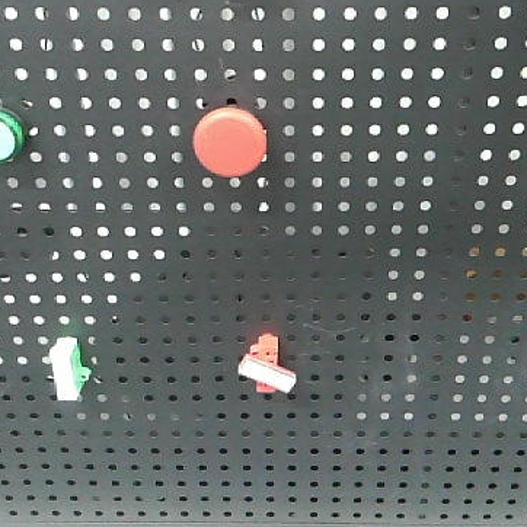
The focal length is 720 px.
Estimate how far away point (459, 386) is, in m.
0.477
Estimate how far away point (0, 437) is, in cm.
50.1
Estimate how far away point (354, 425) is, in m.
0.490
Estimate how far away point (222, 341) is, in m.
0.459
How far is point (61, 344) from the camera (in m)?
0.457
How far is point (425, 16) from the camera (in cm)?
36.9
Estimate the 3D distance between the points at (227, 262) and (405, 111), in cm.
13.9
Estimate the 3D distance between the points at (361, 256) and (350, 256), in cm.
0.7
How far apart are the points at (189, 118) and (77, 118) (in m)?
0.061
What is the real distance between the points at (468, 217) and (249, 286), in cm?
13.8
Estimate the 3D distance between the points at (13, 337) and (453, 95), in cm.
31.1
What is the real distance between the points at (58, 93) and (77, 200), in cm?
6.3
